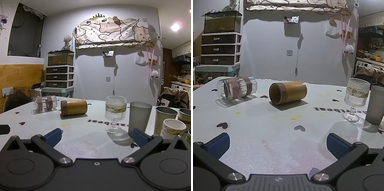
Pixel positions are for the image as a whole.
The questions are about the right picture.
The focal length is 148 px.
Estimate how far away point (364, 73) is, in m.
1.299
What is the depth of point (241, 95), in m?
0.490
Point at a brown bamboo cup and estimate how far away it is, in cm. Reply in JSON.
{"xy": [288, 93], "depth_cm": 46.7}
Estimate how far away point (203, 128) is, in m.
0.318
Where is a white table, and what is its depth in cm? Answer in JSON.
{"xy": [271, 145], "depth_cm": 29.3}
